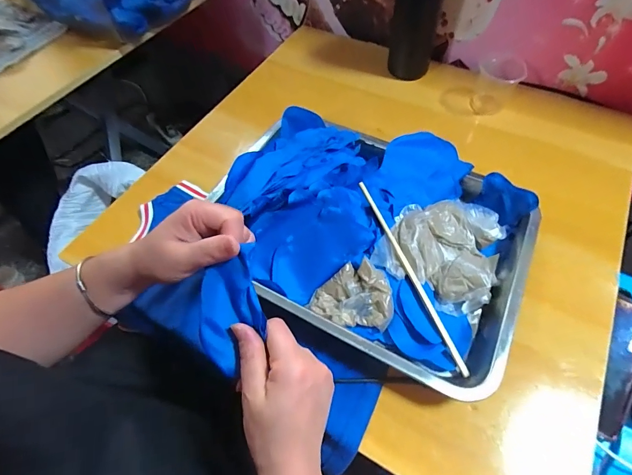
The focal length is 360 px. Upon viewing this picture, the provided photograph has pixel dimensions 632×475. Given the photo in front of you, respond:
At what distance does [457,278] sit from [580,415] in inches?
6.49

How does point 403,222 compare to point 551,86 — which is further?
point 551,86

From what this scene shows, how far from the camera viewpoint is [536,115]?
567 millimetres

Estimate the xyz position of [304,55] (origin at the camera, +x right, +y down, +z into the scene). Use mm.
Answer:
(-22, -340, 671)

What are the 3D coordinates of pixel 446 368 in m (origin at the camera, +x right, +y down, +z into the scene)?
(0.127, 0.128, 0.352)

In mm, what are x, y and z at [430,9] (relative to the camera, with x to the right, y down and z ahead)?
(190, -379, 600)

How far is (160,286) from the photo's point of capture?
43.1 centimetres

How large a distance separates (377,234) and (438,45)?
0.452 metres

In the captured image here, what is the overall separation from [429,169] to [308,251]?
192mm

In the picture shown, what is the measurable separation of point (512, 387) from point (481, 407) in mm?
39

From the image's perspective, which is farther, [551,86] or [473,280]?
[551,86]

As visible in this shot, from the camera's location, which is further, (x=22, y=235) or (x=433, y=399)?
(x=22, y=235)

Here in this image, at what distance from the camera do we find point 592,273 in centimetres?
42.8

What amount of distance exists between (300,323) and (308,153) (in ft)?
0.685

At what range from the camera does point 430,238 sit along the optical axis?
1.334 ft

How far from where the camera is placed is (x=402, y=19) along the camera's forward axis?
2.108 ft

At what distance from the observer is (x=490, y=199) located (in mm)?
450

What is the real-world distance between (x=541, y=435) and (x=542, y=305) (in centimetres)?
13.5

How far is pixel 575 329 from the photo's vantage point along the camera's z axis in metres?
0.387

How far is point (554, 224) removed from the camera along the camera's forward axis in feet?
1.561

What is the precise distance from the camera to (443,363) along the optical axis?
0.354m

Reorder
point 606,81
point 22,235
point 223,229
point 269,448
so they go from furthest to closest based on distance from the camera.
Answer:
point 22,235, point 606,81, point 223,229, point 269,448

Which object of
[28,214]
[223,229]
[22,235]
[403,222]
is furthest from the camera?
[22,235]
